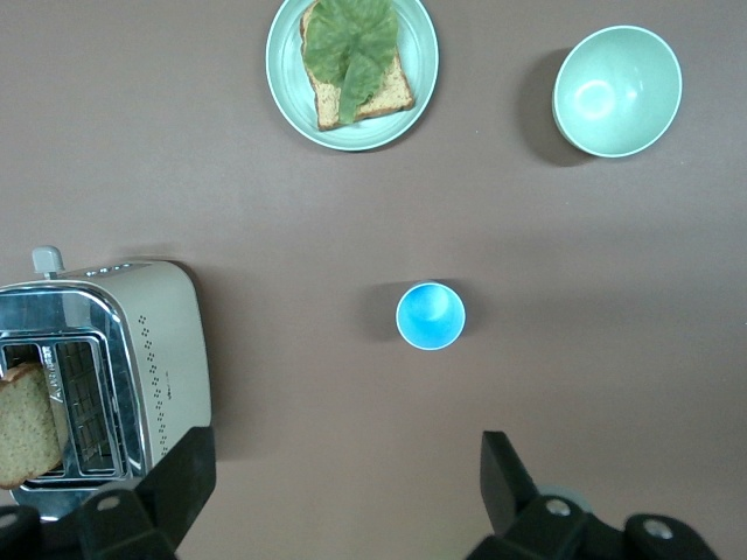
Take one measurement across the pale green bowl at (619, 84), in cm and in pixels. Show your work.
Actual size: about 13.4 cm
Opposite edges: (574, 49), (660, 134)
Apparent size = sqrt((660 - 574)^2 + (134 - 49)^2) = 121 px
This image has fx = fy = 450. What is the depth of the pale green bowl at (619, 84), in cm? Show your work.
Depth = focal length * actual size / apparent size = 450 * 13.4 / 121 = 49.8 cm
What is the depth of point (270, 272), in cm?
58.7
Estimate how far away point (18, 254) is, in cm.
59.4
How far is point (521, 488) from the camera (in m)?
0.116
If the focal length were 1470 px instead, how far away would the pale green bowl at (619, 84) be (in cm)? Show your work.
Depth = focal length * actual size / apparent size = 1470 * 13.4 / 121 = 162.8 cm
